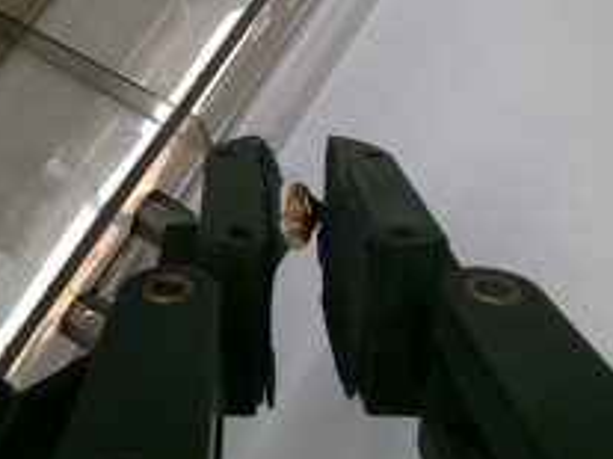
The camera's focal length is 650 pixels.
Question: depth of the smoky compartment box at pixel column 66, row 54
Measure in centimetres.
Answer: 15.9 cm

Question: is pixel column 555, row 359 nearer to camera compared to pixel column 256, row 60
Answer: Yes

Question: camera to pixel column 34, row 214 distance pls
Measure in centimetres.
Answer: 15.4 cm

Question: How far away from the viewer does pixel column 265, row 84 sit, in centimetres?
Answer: 16.1 cm

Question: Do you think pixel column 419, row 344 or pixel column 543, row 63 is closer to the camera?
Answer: Pixel column 419, row 344

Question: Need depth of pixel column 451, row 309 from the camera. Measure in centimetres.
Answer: 7.2 cm

